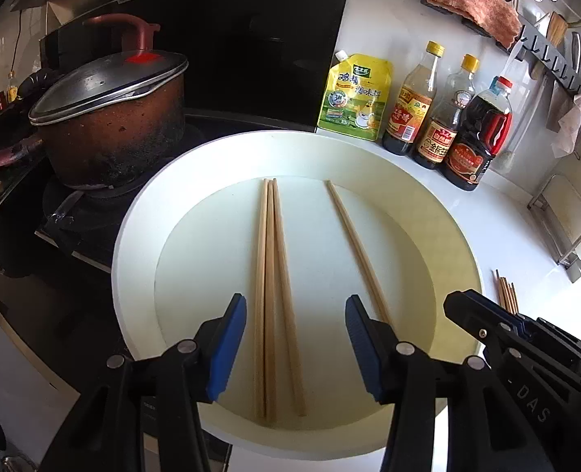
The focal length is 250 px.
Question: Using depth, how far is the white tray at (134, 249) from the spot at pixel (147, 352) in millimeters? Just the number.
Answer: 76

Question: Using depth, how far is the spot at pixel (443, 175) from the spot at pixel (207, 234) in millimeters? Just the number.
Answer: 472

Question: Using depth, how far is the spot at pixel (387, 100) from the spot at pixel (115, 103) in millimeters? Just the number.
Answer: 469

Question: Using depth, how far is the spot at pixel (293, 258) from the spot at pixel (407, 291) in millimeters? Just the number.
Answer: 113

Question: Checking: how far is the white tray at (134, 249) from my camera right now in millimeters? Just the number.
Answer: 152

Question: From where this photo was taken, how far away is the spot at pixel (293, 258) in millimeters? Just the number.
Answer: 219

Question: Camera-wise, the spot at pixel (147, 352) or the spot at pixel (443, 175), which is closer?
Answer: spot at pixel (147, 352)

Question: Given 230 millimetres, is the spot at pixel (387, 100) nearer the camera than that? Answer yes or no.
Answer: no

